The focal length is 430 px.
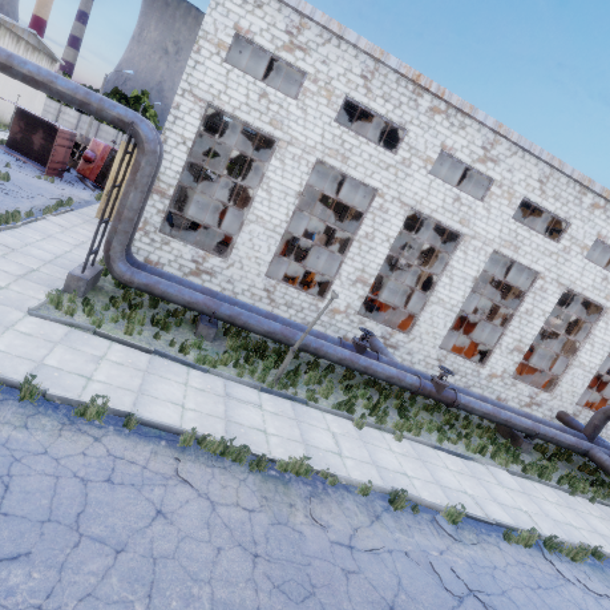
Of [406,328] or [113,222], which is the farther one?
[406,328]

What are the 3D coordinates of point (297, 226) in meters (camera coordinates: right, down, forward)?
(-0.71, -6.61, 35.66)

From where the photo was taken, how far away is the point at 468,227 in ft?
61.4

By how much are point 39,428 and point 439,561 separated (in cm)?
766

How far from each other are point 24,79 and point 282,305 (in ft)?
37.2

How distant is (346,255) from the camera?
18.2 meters

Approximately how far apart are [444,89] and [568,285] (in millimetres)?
11020

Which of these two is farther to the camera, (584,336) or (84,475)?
(584,336)

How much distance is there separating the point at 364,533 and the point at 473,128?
15880 mm

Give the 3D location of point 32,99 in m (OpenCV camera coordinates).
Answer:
(-28.00, -21.17, 42.63)

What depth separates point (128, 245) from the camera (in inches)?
513

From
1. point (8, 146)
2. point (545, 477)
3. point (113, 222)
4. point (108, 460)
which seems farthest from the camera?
point (8, 146)

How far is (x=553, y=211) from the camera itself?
63.2 feet

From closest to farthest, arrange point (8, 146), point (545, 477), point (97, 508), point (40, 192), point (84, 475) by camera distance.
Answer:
point (97, 508)
point (84, 475)
point (545, 477)
point (40, 192)
point (8, 146)

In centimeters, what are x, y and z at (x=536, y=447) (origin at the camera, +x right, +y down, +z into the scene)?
(974, 599, 1833)

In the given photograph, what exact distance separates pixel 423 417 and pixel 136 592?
11071 mm

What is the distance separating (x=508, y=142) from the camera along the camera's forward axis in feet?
58.7

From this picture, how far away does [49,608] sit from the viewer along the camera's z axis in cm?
454

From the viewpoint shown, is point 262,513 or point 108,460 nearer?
point 108,460

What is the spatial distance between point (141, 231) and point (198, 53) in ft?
21.9

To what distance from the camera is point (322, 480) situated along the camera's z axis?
29.9 feet

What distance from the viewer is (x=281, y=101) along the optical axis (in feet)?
51.6

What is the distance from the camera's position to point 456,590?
25.5 feet
